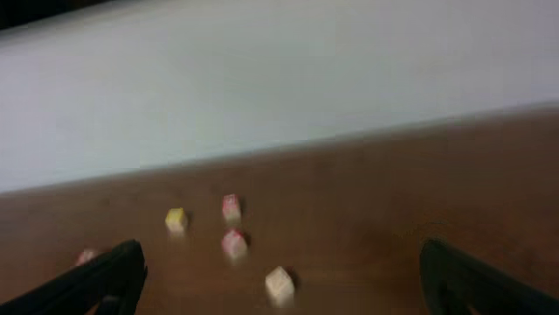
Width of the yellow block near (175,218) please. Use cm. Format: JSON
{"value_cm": 5}
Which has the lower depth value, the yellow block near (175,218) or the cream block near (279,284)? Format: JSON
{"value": "cream block"}
